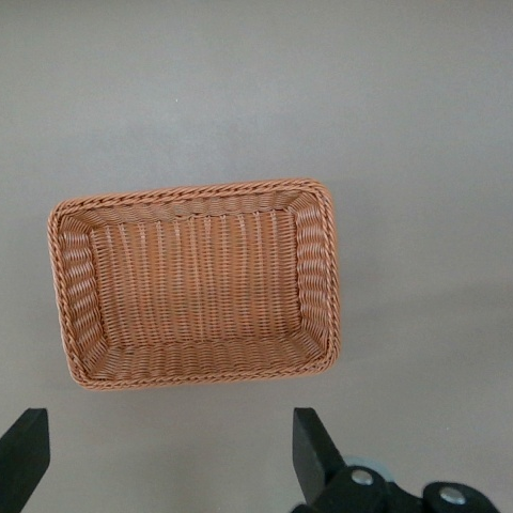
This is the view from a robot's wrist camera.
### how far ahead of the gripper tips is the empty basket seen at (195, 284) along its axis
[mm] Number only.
393

